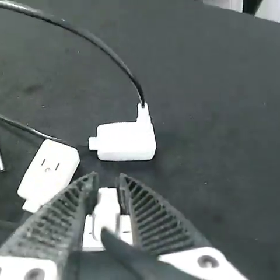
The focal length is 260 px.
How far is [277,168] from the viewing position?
233 mm

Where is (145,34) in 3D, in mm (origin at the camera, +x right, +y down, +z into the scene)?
(6, -126, 315)

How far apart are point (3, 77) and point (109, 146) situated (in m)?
0.141

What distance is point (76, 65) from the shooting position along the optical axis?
0.921 feet

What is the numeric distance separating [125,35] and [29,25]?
114mm

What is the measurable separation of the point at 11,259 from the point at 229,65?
287 millimetres

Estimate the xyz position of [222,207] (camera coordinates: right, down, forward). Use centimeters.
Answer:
(6.5, 5.3, 21.0)

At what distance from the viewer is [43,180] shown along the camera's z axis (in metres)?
0.194

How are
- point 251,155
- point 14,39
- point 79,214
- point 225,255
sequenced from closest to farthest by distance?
point 79,214 → point 225,255 → point 251,155 → point 14,39

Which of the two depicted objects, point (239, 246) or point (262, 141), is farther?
point (262, 141)

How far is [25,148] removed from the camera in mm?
226

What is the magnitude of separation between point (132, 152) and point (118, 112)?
0.051 meters

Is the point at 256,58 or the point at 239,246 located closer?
the point at 239,246

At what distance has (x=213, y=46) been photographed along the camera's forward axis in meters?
0.312

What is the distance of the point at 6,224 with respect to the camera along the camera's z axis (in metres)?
0.193

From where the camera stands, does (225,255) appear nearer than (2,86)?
Yes

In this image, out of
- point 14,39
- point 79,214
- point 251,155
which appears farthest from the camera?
point 14,39

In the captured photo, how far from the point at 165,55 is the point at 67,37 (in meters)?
0.115

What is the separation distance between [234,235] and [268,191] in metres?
0.050

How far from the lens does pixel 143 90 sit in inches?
10.58

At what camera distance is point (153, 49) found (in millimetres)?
303

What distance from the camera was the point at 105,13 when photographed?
332 mm

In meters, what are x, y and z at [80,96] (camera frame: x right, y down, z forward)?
(-0.059, -0.044, 0.260)
